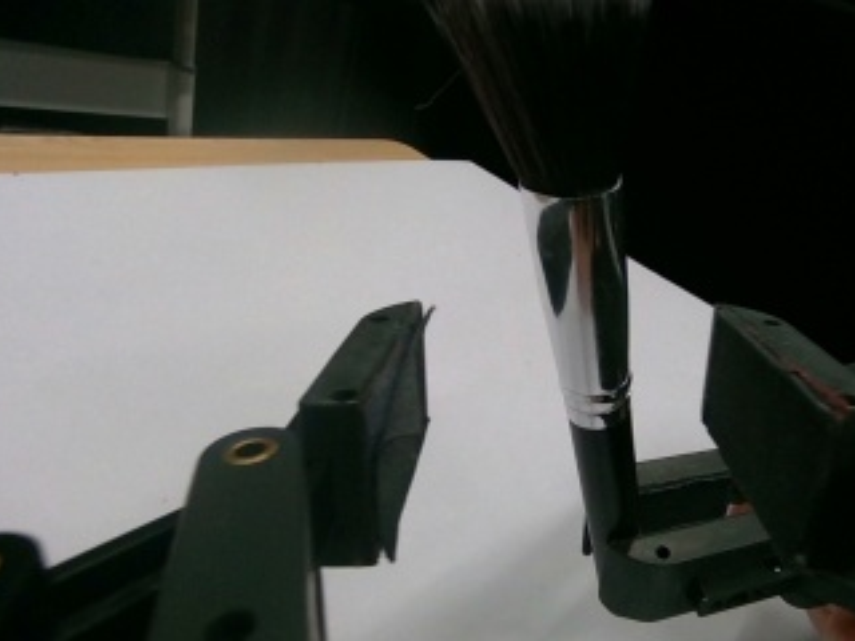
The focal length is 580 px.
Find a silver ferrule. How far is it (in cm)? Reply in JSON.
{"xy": [575, 228], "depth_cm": 8.2}
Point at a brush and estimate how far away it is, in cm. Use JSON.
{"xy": [546, 52], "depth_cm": 6.9}
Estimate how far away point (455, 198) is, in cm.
52.0
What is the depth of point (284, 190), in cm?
41.2
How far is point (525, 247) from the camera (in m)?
0.479
